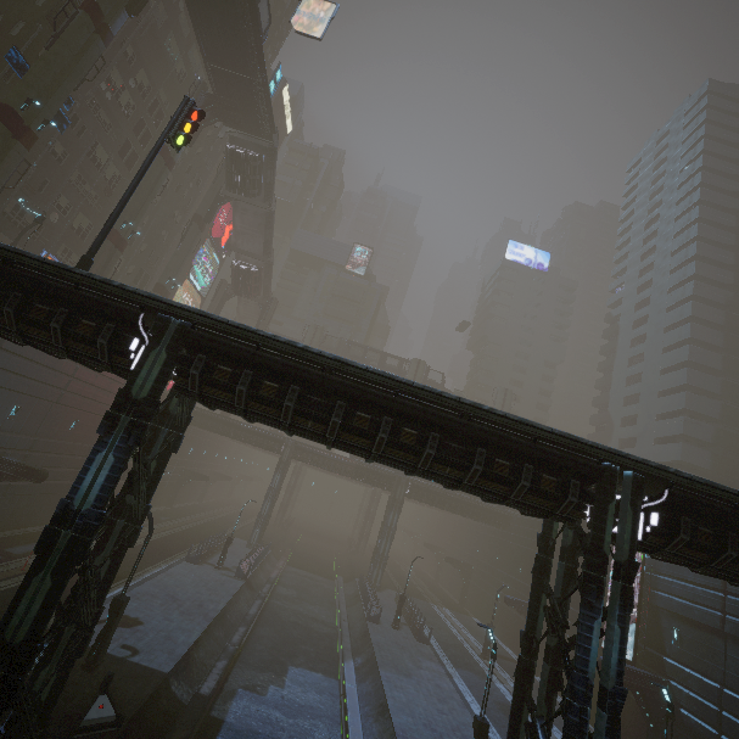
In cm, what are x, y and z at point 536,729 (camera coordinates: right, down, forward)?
(444, 963, 1050)

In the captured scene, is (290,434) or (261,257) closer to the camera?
(290,434)

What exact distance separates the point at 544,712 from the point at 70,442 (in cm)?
3164

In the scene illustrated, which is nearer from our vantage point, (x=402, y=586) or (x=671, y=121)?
(x=402, y=586)

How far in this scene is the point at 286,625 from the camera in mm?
27722

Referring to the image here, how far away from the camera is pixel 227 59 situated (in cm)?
3202

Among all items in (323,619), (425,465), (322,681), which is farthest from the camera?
(323,619)

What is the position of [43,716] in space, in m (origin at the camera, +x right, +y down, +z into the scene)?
(-8.87, 9.41, 10.54)

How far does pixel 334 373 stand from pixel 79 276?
7431 mm

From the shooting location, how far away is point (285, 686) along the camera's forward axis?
2002 centimetres

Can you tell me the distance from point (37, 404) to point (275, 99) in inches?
2452

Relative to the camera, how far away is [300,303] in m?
79.2

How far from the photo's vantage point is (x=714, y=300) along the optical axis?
159 feet

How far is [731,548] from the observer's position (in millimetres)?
10509

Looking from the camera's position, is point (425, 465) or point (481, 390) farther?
point (481, 390)

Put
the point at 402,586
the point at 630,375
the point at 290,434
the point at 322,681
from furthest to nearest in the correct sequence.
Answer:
the point at 630,375 > the point at 402,586 > the point at 322,681 > the point at 290,434

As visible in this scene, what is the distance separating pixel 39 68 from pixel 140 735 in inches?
1276

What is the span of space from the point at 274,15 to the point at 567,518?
74429mm

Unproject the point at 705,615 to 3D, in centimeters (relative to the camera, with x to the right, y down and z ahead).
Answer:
(1752, 1284, 2057)

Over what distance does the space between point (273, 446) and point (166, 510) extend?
15615 millimetres

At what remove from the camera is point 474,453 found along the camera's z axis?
10654 mm

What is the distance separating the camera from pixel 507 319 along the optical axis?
3153 inches

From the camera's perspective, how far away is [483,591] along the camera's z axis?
148 feet
